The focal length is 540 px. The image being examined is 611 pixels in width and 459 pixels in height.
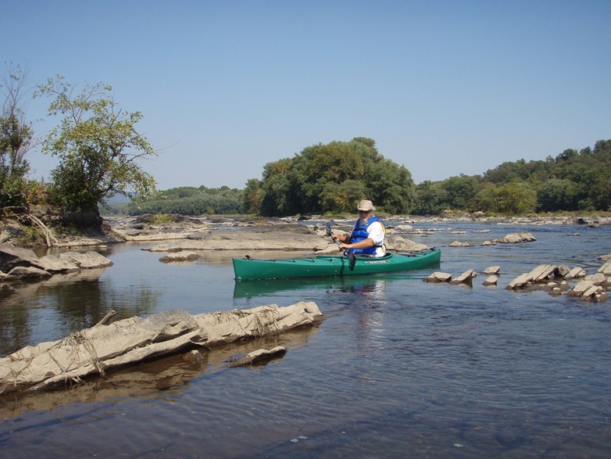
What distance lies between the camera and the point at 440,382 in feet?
18.0

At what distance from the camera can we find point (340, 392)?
5.22 meters

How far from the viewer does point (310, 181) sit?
7300cm

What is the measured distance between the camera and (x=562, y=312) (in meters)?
8.73

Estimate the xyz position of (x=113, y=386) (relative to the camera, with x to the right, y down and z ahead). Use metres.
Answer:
(-1.88, 1.54, 5.32)

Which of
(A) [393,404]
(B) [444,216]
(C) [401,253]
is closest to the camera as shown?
(A) [393,404]

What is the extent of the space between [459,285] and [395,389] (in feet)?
23.3

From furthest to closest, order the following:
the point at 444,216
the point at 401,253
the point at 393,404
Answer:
the point at 444,216
the point at 401,253
the point at 393,404

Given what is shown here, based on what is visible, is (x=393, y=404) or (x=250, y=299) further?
(x=250, y=299)

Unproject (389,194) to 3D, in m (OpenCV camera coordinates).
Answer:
(10.39, -4.35, 67.26)

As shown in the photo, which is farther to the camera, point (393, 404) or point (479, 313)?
point (479, 313)

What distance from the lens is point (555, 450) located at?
3962mm

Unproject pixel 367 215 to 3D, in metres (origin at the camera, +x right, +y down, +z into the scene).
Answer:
(1.46, -0.33, 12.75)

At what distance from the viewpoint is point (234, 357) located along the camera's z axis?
6328 millimetres

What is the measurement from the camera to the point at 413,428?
14.3ft

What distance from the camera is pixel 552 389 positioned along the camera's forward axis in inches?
208

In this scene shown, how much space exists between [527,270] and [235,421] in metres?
11.7

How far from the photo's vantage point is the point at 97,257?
50.5 feet

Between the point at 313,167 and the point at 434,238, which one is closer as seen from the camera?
the point at 434,238

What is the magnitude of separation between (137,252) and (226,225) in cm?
2578

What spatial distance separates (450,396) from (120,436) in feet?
9.63

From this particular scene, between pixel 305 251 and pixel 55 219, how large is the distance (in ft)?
35.8

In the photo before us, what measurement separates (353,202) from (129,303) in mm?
56095
